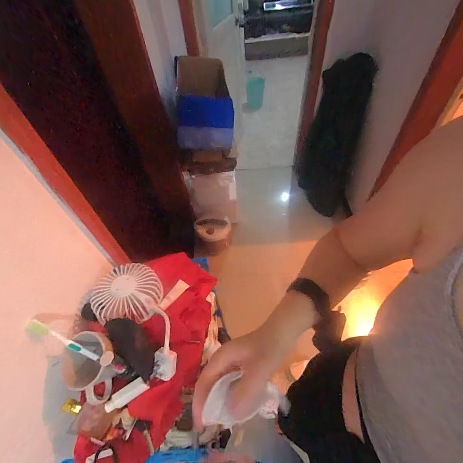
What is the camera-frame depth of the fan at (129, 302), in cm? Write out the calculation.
Opposite edges: (94, 286), (174, 374)
Physical size parallel to the image plane ≈ 24.7 cm
Size in the image = √((174 − 94)² + (374 − 286)²) = 119 px
Focal length ≈ 250 px
Depth = focal length × physical size / size in the image = 250 × 24.7 / 119 = 51.9 cm
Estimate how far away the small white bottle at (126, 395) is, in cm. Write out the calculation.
Opposite edges: (104, 410), (144, 382)
Physical size parallel to the image plane ≈ 8.7 cm
Size in the image = √((144 − 104)² + (410 − 382)²) = 49 px
Depth = focal length × physical size / size in the image = 250 × 8.7 / 49 = 44.4 cm
